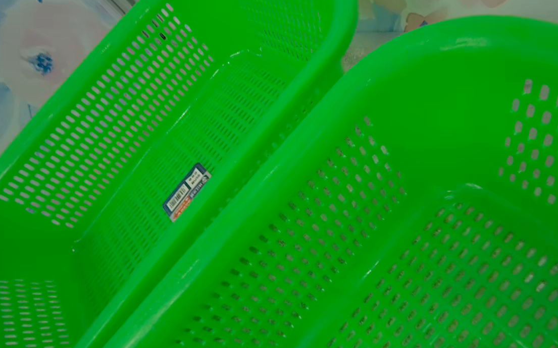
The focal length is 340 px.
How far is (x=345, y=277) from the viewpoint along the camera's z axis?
0.730 feet

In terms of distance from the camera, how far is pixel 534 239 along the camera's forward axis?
17.7cm

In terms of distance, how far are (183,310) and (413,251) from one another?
0.141 m

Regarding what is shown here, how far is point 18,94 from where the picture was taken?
48.9 centimetres

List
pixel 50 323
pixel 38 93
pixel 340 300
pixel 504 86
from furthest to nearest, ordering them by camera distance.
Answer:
1. pixel 38 93
2. pixel 50 323
3. pixel 340 300
4. pixel 504 86

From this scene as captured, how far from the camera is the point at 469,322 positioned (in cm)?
17.7

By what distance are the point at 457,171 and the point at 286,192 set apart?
0.115 meters

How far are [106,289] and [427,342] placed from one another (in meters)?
0.299

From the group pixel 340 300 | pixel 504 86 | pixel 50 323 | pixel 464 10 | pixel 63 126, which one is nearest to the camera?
pixel 504 86

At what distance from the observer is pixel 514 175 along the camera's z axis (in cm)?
17.8

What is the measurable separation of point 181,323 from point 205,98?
28.2cm

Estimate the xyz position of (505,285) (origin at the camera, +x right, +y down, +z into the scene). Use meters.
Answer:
(0.131, 0.060, 0.178)

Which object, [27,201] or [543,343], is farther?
[27,201]

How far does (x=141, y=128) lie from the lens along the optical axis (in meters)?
0.405

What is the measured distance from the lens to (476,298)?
0.593 feet

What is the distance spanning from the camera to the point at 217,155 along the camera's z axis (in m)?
0.356

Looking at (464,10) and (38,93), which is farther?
(38,93)

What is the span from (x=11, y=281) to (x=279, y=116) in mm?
315

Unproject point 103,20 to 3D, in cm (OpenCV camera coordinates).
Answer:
(-24.9, -20.7, 54.1)

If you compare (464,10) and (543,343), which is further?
(464,10)

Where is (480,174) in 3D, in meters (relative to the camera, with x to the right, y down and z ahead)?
(0.126, 0.000, 0.196)

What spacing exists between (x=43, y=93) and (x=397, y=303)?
522 millimetres

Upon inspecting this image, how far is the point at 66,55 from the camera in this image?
0.517 m
